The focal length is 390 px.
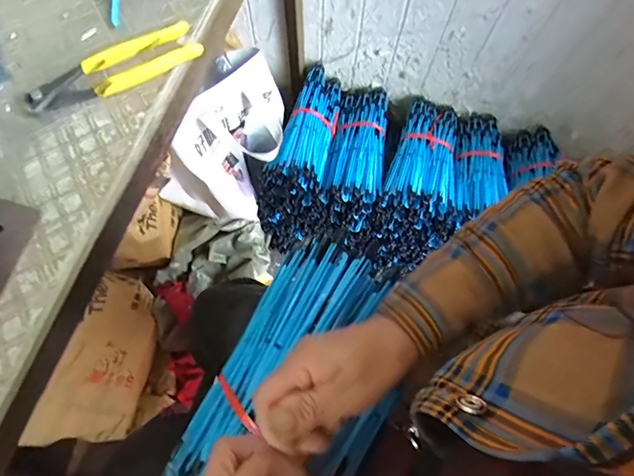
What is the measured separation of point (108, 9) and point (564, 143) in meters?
0.851

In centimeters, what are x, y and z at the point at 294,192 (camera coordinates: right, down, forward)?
(-4.6, -9.4, 80.5)

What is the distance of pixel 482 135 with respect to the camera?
82.8cm

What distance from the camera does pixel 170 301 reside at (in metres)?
0.973

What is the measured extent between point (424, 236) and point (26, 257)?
0.685 meters

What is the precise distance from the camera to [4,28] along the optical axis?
40.2cm

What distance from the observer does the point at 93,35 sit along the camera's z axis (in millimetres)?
399

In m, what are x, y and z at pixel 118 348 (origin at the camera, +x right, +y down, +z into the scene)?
(-0.432, 0.241, 0.858)

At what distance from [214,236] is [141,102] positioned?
58.8 cm

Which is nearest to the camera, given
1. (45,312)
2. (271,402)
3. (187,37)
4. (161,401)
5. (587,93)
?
(271,402)

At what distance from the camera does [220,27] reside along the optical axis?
0.449 meters

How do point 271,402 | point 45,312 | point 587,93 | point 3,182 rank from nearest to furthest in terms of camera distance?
point 271,402
point 45,312
point 3,182
point 587,93

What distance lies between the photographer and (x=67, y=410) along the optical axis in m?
0.805

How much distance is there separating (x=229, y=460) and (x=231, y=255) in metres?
0.716

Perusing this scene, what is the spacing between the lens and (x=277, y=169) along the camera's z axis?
76.5 cm

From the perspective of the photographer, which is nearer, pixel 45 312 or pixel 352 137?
pixel 45 312

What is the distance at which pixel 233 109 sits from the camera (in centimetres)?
73.6

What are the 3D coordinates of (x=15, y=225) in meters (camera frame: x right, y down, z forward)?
(-0.244, -0.010, 0.317)

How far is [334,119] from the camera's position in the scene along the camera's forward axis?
0.846 m

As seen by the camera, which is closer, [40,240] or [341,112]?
[40,240]

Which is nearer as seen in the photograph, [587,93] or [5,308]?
[5,308]

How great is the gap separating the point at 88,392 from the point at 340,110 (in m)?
0.820

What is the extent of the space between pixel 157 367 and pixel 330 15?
2.921 ft
